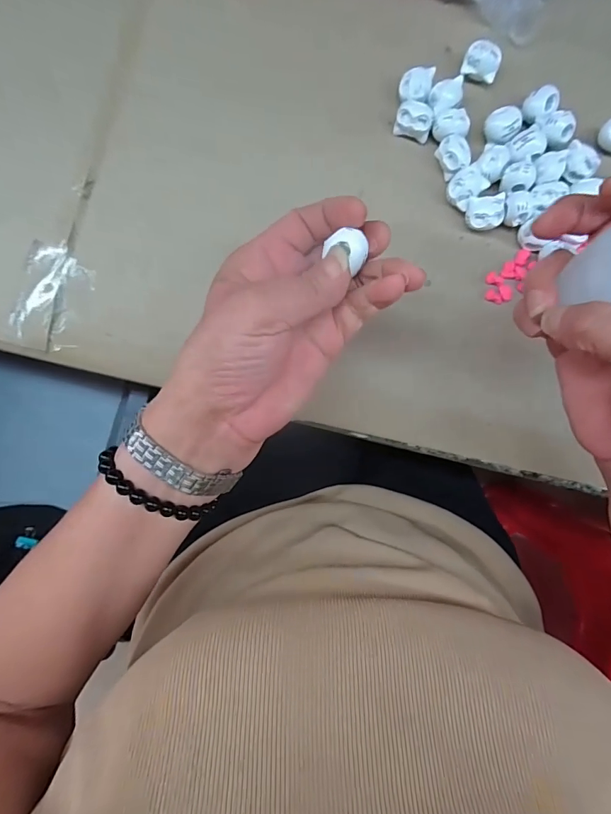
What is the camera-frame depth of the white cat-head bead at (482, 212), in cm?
29.5
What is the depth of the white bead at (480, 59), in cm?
30.8
